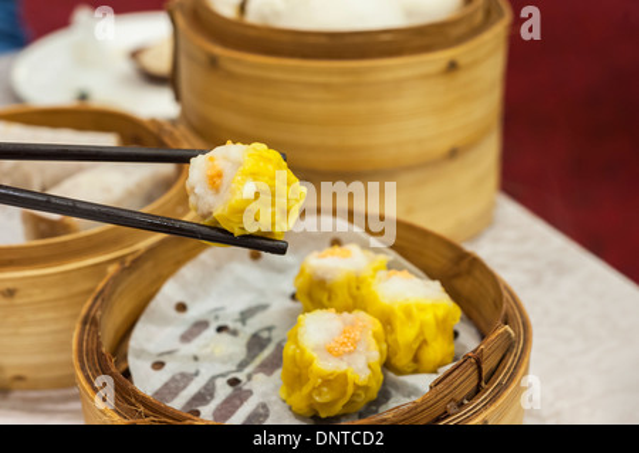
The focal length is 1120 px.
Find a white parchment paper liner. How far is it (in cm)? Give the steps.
Position in the image: (244, 337)
Edges: (131, 340), (474, 328)
Size in pixels = √((474 − 131)² + (340 − 328)²) = 343 px
True size ≈ 14.1 cm
Distance from the camera = focal length × true size / size in pixels = 1120 × 14.1 / 343 = 46.0 cm
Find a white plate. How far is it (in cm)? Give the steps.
Position in the image: (95, 67)
Edges: (12, 71), (168, 84)
Size in pixels = √((168 − 12)² + (84 − 71)²) = 157 px
True size ≈ 10.2 cm
Distance from the camera = focal length × true size / size in pixels = 1120 × 10.2 / 157 = 72.8 cm
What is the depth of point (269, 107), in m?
0.522
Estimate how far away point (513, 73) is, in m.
0.881
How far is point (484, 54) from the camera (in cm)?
53.9
